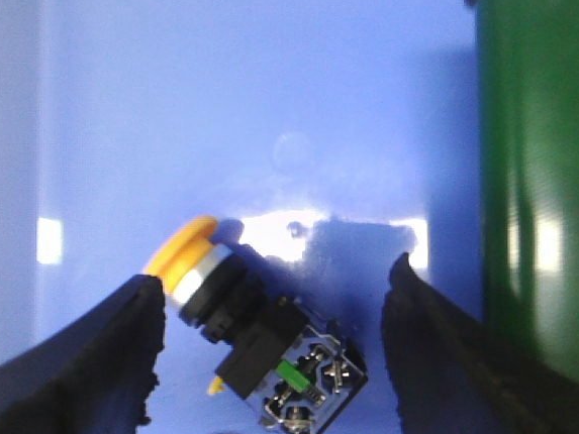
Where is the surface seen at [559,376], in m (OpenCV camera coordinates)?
(0.040, 0.024, 0.077)

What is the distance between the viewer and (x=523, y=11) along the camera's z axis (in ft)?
0.38

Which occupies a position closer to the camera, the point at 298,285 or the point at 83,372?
the point at 83,372

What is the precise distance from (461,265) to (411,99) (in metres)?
0.06

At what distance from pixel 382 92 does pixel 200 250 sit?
88mm

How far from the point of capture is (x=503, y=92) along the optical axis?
0.12 m

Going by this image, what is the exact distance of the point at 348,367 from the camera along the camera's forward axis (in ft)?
0.52

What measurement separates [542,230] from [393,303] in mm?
37

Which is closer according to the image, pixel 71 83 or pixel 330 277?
pixel 330 277

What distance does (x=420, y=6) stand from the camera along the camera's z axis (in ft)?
0.59

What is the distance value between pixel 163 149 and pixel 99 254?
5.0cm

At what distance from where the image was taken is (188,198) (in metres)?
0.20

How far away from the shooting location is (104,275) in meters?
0.20

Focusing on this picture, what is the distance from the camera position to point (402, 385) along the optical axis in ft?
0.36

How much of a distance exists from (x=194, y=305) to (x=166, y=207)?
0.05m

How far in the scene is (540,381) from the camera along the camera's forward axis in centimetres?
7.5

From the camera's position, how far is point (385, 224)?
0.600ft

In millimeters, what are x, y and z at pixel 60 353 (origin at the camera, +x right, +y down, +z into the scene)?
(-36, 22, 79)

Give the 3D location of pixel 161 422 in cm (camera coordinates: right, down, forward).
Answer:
(-5.0, 8.0, 19.8)

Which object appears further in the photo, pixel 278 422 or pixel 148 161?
pixel 148 161

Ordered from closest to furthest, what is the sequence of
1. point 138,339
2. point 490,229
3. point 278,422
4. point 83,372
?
1. point 83,372
2. point 138,339
3. point 490,229
4. point 278,422

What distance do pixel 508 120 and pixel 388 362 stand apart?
0.207ft

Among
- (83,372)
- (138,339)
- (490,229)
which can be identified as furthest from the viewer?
(490,229)
